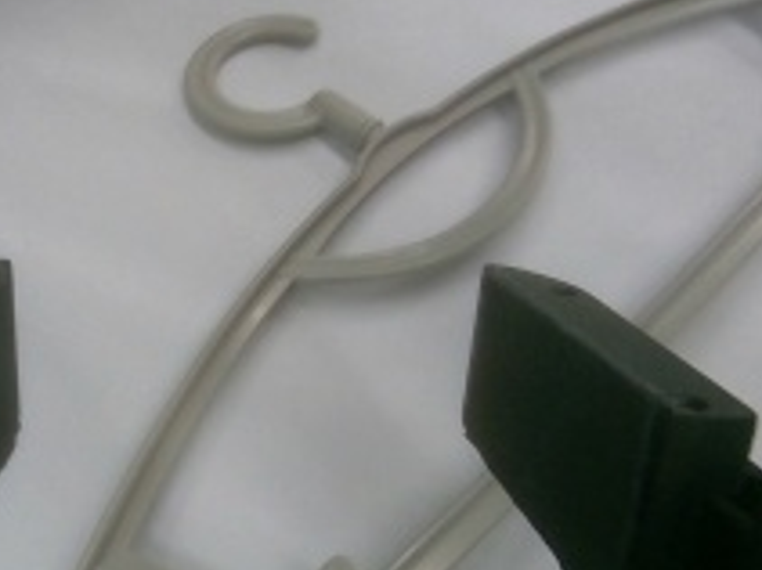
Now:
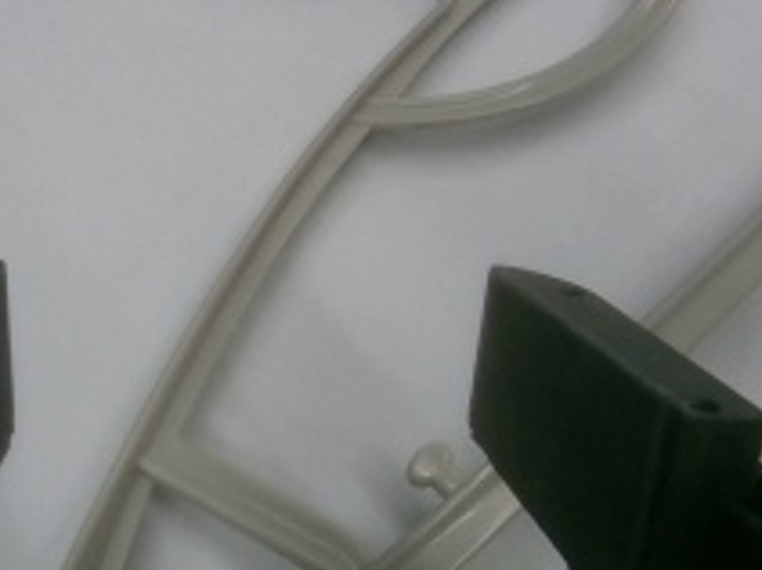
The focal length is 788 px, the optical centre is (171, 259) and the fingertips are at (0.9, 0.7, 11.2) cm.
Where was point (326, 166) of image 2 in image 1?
[258, 309]
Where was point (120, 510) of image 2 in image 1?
out of view
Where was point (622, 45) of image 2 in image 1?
[498, 215]
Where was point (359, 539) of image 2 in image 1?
out of view
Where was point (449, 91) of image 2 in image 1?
[359, 251]
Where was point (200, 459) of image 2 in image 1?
[146, 568]
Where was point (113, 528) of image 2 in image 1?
out of view
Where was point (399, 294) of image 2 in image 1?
[316, 424]
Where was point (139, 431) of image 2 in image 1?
[95, 543]
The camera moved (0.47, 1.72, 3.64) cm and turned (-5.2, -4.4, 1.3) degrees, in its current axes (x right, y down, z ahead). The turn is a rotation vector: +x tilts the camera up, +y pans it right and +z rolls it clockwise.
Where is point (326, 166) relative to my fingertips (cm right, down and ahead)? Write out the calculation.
In image 1: (258, 309)
Lens distortion: small
Without the rotation = (258, 309) rotated by (5.2, 4.4, -1.3) degrees = (320, 235)
Disparity in y = 235 − 166 = 69 px
Pixels from centre = 235 − 259 = -24 px
Depth = (focal length × move down − pixels from centre × move ahead) ÷ disparity = (788 × 1.72 − (-24) × 3.64) ÷ 69 = (1355.36 − (-87.36)) ÷ 69 = 1442.72 ÷ 69 = 20.9 cm
Right of the camera = (x − centre x) × depth ÷ focal length = (326 − 171) × 20.9 ÷ 788 = 4.1 cm
Down from the camera = (y − centre y) × depth ÷ focal length = (166 − 259) × 20.9 ÷ 788 = -2.5 cm
Offset = (right, down, depth) − fingertips = (4.1, -2.5, 20.9) − (0.9, 0.7, 11.2) = (3.2, -3.2, 9.7) cm
Between the fingers? no
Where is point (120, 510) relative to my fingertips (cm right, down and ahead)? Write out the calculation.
In image 1: out of view, so can't triangulate
Depth ≈ 16.7 cm
Right of the camera = (x − centre x) × depth ÷ focal length = (120 − 171) × 16.7 ÷ 788 = -1.1 cm
Down from the camera = (y − centre y) × depth ÷ focal length = (510 − 259) × 16.7 ÷ 788 = 5.3 cm
Offset = (right, down, depth) − fingertips = (-1.1, 5.3, 16.7) − (0.9, 0.7, 11.2) = (-2.0, 4.6, 5.5) cm
Between the fingers? no
